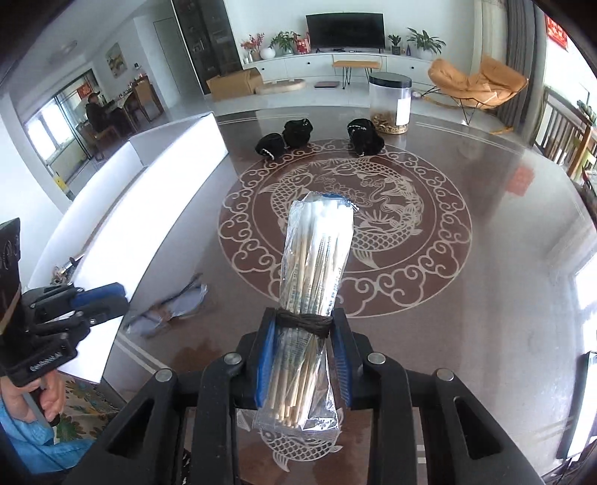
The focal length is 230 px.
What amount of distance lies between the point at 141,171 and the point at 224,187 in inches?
14.37

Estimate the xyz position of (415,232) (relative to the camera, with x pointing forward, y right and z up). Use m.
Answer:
(0.252, 0.135, 0.028)

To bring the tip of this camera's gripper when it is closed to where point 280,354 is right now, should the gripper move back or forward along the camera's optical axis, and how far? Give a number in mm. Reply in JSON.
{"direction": "back", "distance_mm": 31}

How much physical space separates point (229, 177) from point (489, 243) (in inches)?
16.51

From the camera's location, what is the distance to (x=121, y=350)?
223 mm

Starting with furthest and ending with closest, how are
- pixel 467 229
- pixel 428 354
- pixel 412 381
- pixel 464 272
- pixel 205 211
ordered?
pixel 205 211, pixel 467 229, pixel 464 272, pixel 428 354, pixel 412 381

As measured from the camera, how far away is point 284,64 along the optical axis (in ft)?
6.785

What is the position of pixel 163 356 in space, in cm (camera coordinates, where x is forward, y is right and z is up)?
(21.4, -16.1, -11.6)

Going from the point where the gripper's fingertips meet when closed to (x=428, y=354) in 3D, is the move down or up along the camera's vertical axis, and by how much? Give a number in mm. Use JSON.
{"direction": "down", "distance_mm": 55}

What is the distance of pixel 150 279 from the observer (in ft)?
0.920

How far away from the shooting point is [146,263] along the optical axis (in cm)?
29.5

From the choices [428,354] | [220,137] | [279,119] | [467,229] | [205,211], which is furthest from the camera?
[279,119]

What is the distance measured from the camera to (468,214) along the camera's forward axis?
25.5 centimetres

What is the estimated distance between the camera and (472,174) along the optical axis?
0.979 feet

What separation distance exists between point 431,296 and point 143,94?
4501mm

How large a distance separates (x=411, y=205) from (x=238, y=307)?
0.814ft

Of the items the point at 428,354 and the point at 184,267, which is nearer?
the point at 428,354

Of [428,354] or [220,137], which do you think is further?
[220,137]

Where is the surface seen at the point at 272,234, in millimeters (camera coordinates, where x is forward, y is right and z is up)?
(284, -37, 26)

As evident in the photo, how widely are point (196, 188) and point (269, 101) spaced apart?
2.256 meters

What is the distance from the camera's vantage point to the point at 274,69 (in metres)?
2.149

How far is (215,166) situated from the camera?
41.2 centimetres

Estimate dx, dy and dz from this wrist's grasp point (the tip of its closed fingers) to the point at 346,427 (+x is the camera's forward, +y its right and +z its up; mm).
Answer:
(26, 37, -111)

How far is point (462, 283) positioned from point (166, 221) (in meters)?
0.421

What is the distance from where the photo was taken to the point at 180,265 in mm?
284

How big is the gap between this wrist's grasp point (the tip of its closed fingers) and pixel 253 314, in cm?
11.5

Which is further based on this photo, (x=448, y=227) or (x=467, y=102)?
(x=467, y=102)
